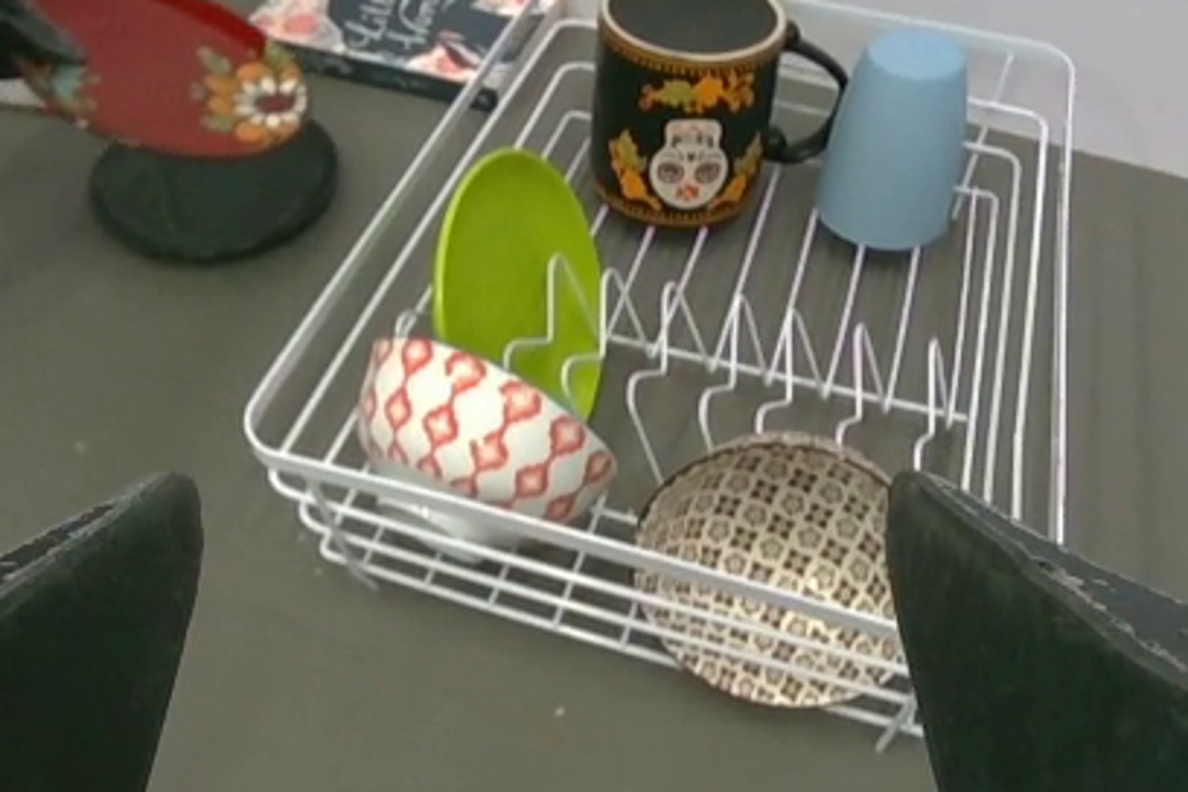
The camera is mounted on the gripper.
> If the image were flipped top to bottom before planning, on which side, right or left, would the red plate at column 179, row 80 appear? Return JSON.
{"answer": "left"}
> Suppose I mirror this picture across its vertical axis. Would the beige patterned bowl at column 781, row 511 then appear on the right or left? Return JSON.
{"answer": "left"}
